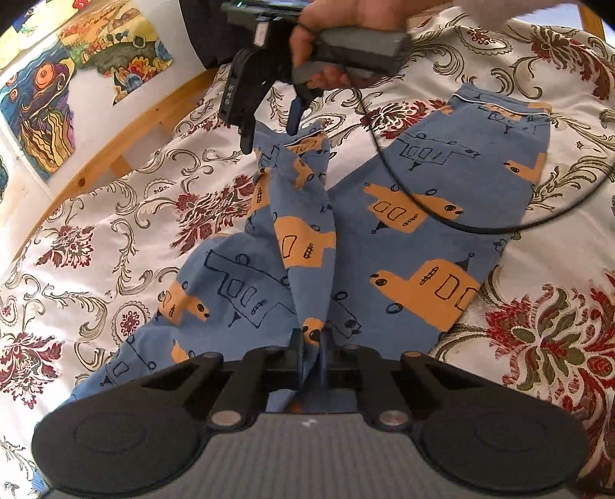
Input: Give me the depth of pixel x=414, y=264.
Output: 18.3 centimeters
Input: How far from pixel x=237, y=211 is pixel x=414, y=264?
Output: 23.7 centimeters
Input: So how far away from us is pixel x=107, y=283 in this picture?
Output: 37.0 centimeters
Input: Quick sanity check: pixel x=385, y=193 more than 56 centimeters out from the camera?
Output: No
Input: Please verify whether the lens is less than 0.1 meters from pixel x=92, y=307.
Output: No
